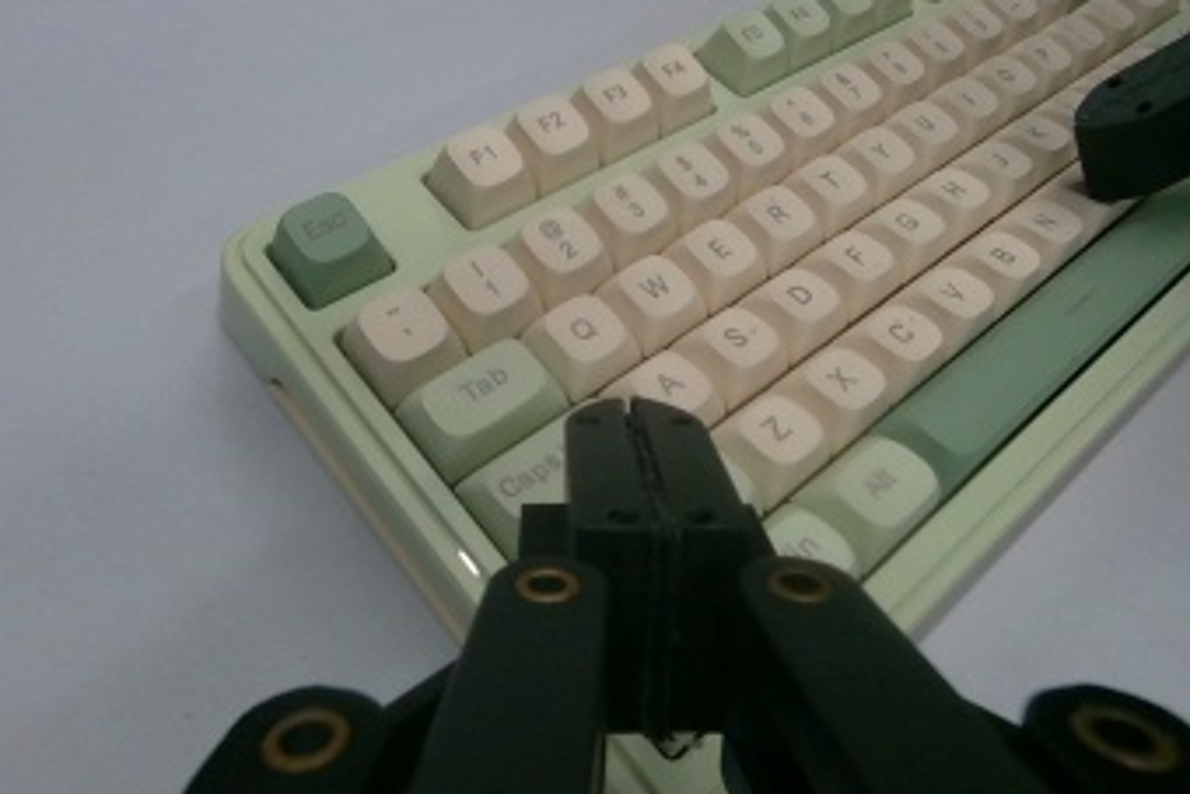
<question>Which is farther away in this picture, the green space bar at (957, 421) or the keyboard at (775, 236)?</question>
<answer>keyboard</answer>
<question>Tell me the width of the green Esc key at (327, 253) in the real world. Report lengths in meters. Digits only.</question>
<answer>0.019</answer>
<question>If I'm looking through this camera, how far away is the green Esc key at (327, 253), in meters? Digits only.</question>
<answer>0.144</answer>
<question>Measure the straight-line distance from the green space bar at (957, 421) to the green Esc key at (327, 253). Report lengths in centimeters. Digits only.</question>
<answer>12.3</answer>
